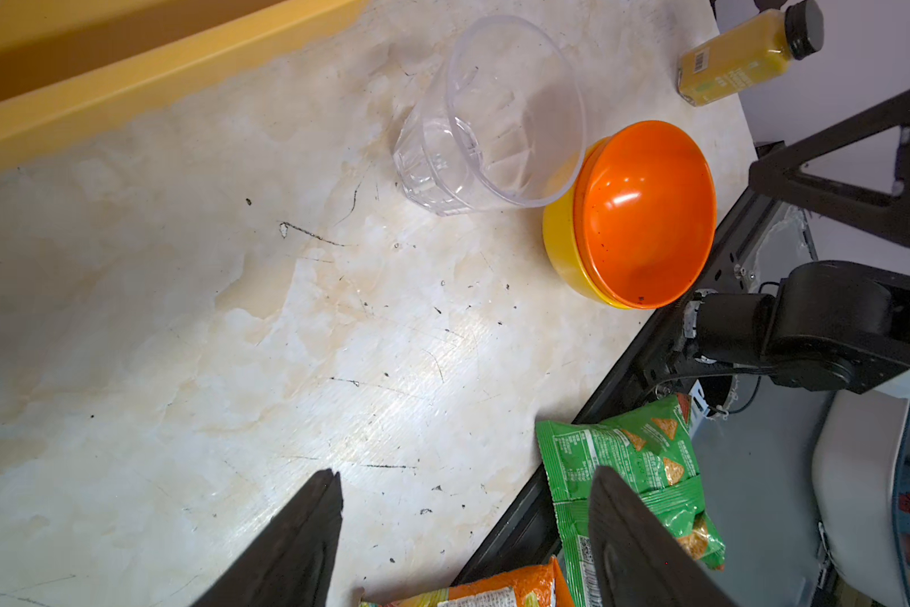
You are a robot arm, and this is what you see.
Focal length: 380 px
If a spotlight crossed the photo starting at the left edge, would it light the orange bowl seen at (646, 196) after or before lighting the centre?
after

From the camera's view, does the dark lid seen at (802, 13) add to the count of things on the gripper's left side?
no

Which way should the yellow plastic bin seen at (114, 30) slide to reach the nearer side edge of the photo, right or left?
left

